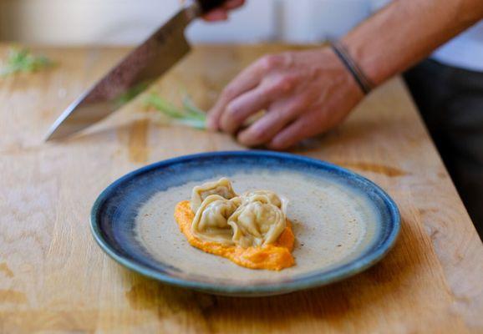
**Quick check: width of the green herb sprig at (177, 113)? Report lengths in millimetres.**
About 31 millimetres

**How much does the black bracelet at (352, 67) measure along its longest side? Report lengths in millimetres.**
About 62 millimetres

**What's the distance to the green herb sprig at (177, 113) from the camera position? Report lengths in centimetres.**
About 111.4 centimetres

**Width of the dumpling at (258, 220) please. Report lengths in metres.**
About 0.048 metres

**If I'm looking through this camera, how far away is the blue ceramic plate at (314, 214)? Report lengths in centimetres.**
About 87.2 centimetres

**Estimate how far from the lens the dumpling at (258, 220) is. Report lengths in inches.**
About 32.3 inches

